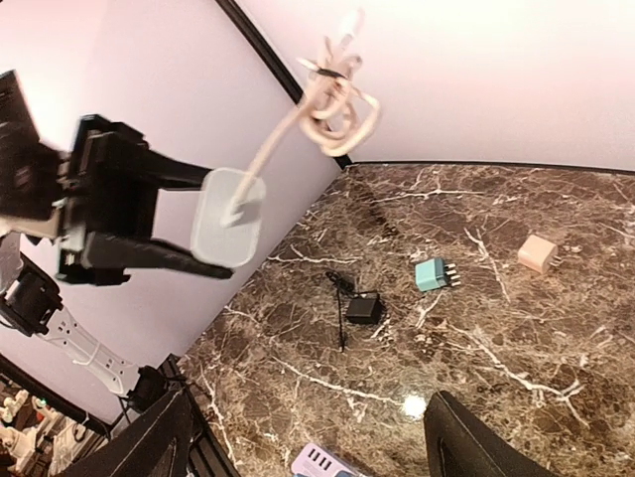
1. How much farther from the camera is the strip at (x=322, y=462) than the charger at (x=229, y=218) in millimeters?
210 millimetres
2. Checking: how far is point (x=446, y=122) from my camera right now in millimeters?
639 millimetres
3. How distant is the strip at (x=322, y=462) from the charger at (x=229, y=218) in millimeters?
355 millimetres
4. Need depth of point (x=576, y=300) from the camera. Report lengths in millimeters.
327 millimetres
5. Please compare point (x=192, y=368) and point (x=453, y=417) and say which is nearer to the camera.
Point (x=453, y=417)
